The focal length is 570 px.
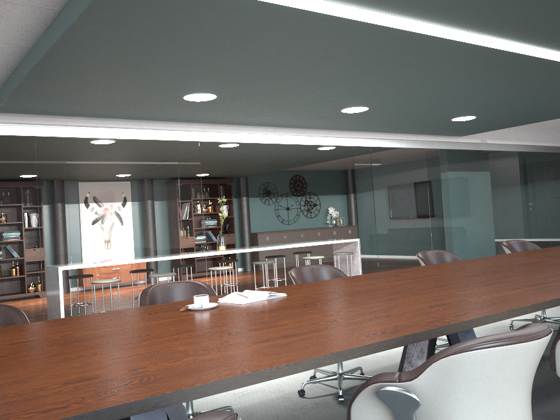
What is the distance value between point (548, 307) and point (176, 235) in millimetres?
3724

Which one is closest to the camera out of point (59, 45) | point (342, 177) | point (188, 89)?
point (59, 45)

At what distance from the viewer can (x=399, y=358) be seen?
4.20 m

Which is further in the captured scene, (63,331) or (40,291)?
(40,291)

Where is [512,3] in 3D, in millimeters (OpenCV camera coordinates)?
(1112, -987, 2725)

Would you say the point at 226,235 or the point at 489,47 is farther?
the point at 226,235

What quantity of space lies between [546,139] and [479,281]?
7076 millimetres

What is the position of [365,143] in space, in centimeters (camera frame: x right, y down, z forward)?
(102, -79, 677)

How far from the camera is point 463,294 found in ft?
7.95

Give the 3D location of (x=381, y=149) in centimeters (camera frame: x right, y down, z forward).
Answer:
(124, -74, 695)

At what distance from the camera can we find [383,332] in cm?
175

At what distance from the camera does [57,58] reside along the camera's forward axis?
310 cm

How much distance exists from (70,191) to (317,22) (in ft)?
9.39

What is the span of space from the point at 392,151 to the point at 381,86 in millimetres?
2822

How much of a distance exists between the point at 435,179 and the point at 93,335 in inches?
244

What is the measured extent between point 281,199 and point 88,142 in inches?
337

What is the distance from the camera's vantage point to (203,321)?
2141mm

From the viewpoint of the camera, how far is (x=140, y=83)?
12.3 ft

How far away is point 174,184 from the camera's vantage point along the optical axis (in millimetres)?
5317

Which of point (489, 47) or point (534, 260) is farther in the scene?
point (534, 260)

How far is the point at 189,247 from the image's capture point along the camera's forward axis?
5.39m

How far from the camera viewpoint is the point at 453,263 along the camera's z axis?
3804mm

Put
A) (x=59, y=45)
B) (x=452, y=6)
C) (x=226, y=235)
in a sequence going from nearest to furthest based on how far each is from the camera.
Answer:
(x=452, y=6) → (x=59, y=45) → (x=226, y=235)
